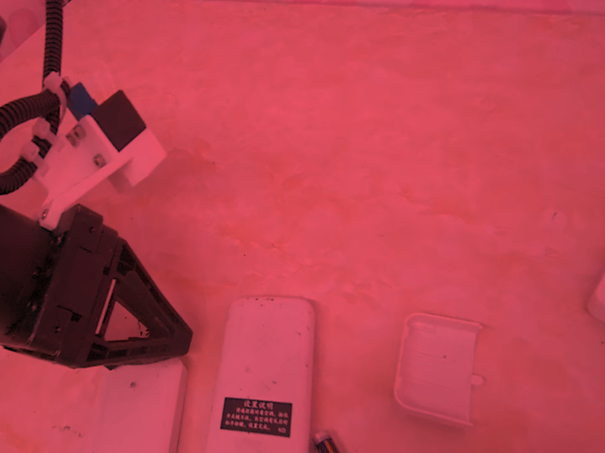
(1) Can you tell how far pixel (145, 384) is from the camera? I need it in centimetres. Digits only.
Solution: 24.5
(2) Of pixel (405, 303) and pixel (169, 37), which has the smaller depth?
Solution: pixel (405, 303)
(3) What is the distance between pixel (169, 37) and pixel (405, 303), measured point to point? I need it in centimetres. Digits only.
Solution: 41.7
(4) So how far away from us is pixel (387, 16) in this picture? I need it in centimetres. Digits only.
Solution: 49.5
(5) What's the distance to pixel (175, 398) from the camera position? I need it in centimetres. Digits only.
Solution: 24.1
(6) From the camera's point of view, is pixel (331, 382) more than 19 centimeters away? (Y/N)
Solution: Y.
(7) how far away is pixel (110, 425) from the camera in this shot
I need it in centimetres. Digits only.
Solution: 23.0
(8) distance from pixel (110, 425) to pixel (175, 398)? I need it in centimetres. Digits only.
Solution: 4.0
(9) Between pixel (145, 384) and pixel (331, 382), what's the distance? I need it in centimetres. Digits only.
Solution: 10.8
